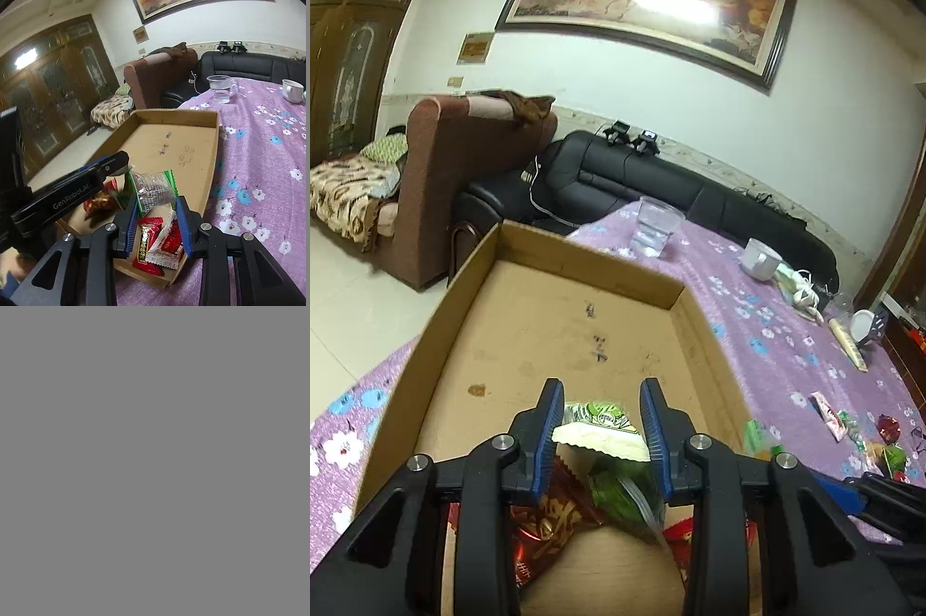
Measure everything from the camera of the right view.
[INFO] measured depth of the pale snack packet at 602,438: 9.5cm
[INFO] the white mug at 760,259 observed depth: 52.6cm
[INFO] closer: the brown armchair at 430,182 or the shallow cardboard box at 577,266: the shallow cardboard box
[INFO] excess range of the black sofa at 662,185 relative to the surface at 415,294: 26.7cm
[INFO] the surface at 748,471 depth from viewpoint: 6.6cm
